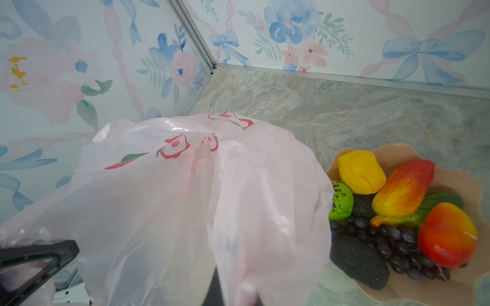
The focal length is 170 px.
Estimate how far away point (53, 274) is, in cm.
16.7
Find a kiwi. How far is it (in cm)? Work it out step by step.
Position in the image: (342, 199)
Edge pixels: (340, 219), (343, 184)
Size in pixels = √((343 - 340)² + (219 - 184)²) = 35 px
Physical size ≈ 6.0 cm
Depth = focal length × physical size / size in pixels = 170 × 6.0 / 35 = 29.1 cm
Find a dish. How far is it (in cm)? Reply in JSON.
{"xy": [397, 148], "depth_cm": 33.0}
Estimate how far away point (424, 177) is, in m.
0.285
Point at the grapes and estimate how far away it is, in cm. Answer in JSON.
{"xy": [397, 236], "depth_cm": 27.5}
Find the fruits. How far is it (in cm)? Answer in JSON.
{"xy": [397, 212], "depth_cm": 27.5}
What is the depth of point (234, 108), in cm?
63.3
